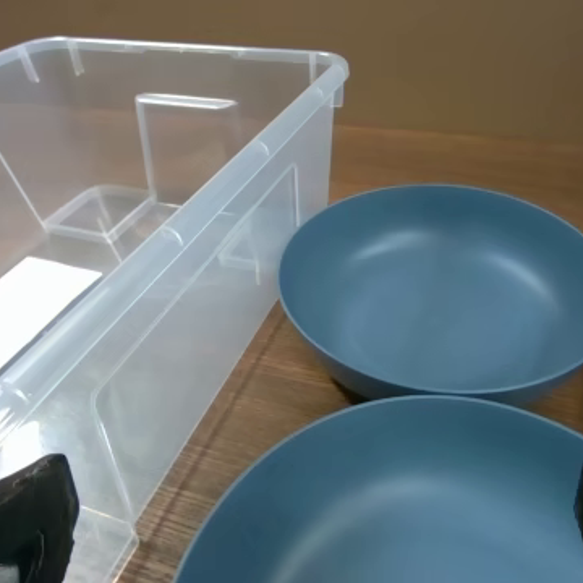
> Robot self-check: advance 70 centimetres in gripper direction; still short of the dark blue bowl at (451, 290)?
no
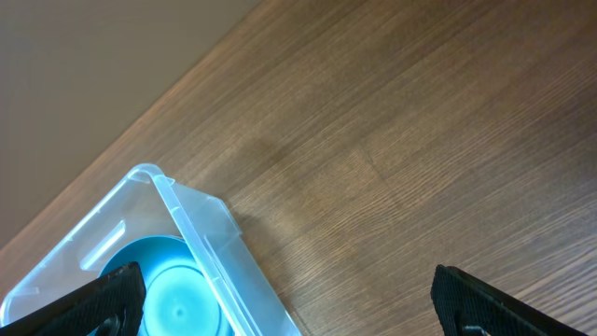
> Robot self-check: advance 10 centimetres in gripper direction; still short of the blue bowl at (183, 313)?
yes
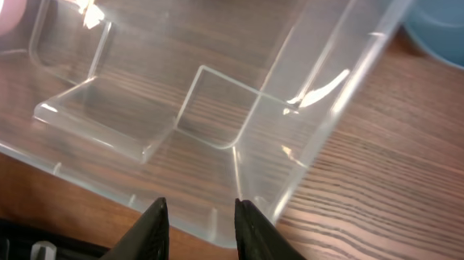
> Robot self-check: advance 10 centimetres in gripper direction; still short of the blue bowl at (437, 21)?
yes
